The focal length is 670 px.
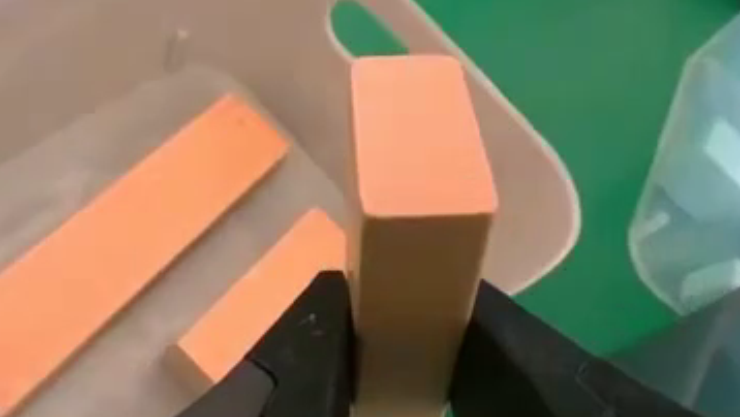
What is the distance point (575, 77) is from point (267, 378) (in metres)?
0.312

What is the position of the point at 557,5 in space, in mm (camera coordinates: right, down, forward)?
(101, -110, 366)

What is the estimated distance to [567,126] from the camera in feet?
1.082

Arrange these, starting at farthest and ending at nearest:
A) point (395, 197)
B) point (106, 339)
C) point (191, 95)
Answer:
point (191, 95) > point (106, 339) > point (395, 197)

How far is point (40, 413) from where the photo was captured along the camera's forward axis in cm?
17.9

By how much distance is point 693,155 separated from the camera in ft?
1.007

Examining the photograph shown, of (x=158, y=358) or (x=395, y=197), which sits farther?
(x=158, y=358)

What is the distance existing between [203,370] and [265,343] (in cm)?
10.8

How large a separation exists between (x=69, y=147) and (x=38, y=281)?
0.054 m

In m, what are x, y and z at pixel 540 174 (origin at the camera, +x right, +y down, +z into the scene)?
(0.048, -0.010, 0.191)

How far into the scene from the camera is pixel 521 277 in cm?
18.8

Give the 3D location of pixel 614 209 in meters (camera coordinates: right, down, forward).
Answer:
(0.114, 0.000, 0.320)

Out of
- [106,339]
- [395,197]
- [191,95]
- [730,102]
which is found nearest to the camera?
[395,197]

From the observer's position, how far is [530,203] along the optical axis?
7.68 inches

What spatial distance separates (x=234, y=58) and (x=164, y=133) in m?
0.036

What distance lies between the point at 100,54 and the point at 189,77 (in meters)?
0.047

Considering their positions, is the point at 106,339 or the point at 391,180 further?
the point at 106,339

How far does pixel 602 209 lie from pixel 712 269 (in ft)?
0.172

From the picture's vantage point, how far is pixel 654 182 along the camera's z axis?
0.328 metres

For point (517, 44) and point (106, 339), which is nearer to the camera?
point (106, 339)

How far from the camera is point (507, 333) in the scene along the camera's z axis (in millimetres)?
83

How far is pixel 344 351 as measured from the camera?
0.255 feet

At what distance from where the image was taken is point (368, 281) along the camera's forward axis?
0.266ft
